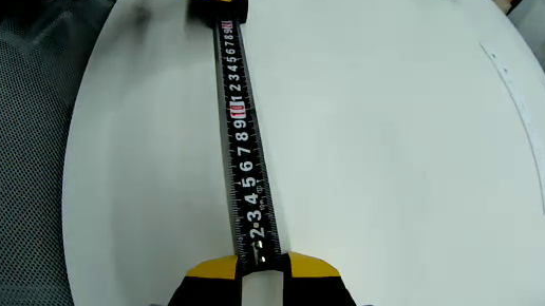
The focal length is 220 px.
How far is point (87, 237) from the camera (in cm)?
12.8
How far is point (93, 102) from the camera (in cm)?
17.1
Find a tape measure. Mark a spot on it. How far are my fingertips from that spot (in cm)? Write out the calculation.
Where the fingertips would meet: pixel (270, 245), depth ≈ 12.5 cm
Tape measure: pixel (250, 199), depth ≈ 12.1 cm
Ahead = object depth - fingertip depth = 12.1 - 12.5 = -0.4 cm
Right of the fingertips ≈ -1.1 cm
Down from the fingertips ≈ -3.0 cm
Total distance = sqrt(ahead^2 + right^2 + down^2) = sqrt((-0.4)^2 + (-1.1)^2 + (-3.0)^2) = 3.2 cm
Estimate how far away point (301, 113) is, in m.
0.16
